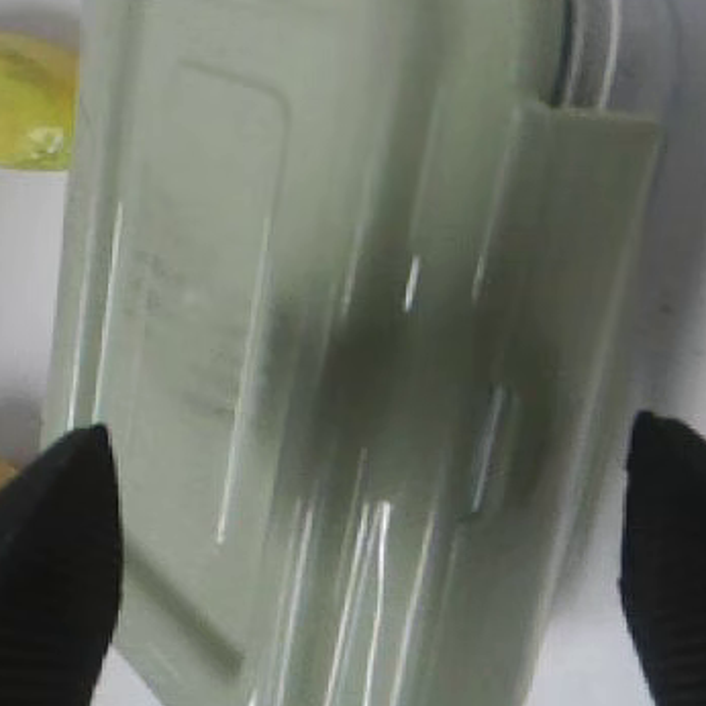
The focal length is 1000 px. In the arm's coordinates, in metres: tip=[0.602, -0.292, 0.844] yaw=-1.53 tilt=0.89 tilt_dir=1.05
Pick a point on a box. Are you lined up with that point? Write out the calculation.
Box: pixel (333, 337)
Going straight down, the gripper lands at: (368, 489)
Error right in the image: about -0.003 m
Error up in the image: about 0.018 m
Image right, in the arm's axes = (cos(yaw), sin(yaw)) = (cos(-1.53), sin(-1.53)) = (0.041, -0.999)
Image up, in the arm's axes = (-sin(yaw), cos(yaw)) = (0.999, 0.041)
Move = error right * image right + error up * image up = -0.003 * (0.041, -0.999) + 0.018 * (0.999, 0.041) = (0.018, 0.004) m
New position = tip + move = (0.602, -0.292) + (0.018, 0.004) = (0.620, -0.288) m
Length of the move = sqrt(0.018^2 + 0.004^2) = 0.018 m
Lined up (within 0.02 m)? 0.018 < 0.02, so yes
